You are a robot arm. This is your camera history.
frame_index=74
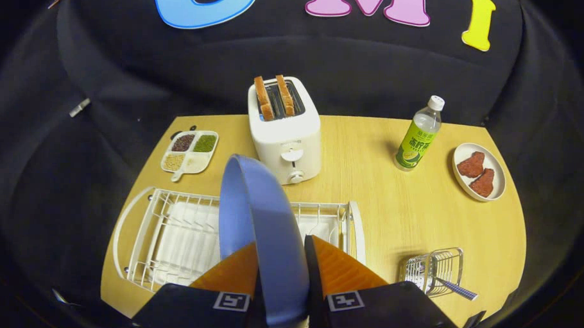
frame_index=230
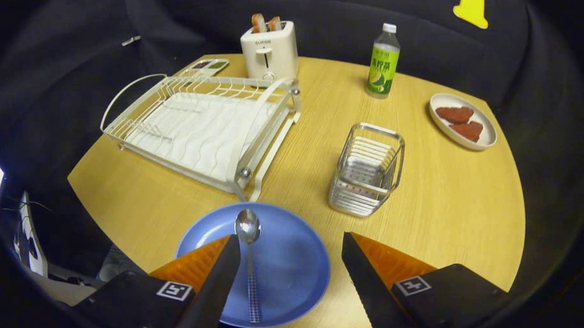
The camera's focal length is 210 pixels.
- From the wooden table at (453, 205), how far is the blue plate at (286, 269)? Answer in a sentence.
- I'd say 10.4 inches.
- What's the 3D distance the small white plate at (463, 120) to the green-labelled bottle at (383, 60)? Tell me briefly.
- About 9.6 inches, straight-line.
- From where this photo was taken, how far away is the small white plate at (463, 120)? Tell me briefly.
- Estimated at 13.9 inches.
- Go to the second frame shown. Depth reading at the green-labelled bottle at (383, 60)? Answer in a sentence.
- The camera is 14.3 inches from the green-labelled bottle at (383, 60).
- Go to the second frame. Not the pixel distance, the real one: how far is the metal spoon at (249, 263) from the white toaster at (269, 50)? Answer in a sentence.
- It comes to 17.9 inches.
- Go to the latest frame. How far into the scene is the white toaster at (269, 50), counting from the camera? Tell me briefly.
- Roughly 15.5 inches.
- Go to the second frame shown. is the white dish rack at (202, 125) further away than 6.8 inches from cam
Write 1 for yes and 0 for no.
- 1
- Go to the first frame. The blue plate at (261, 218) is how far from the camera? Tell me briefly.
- About 3.9 inches.
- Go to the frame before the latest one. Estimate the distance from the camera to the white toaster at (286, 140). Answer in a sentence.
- It's roughly 13.3 inches from the lens.
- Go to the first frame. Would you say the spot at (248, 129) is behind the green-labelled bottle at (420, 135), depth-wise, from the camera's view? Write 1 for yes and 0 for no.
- 1
